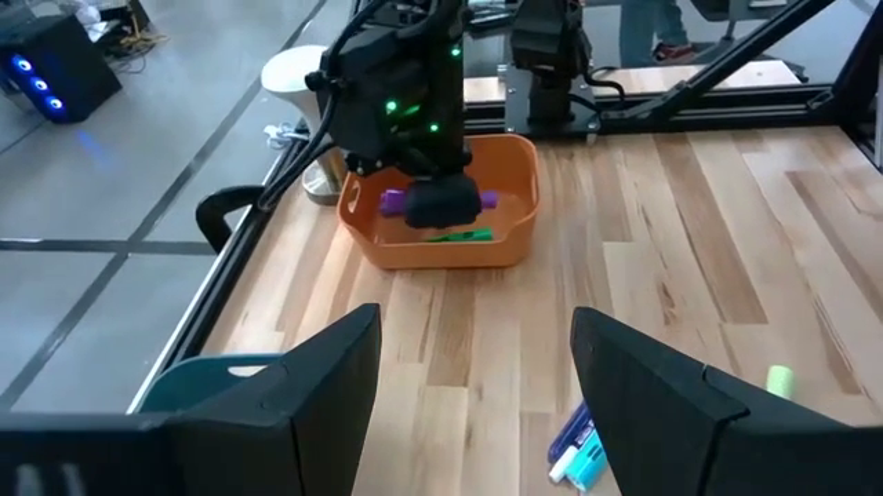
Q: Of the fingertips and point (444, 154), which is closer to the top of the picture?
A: point (444, 154)
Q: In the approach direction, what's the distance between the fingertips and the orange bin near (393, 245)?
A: approx. 326 millimetres
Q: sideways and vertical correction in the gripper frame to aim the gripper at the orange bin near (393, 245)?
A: 62 millimetres left, 92 millimetres down
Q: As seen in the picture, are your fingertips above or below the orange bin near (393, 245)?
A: below
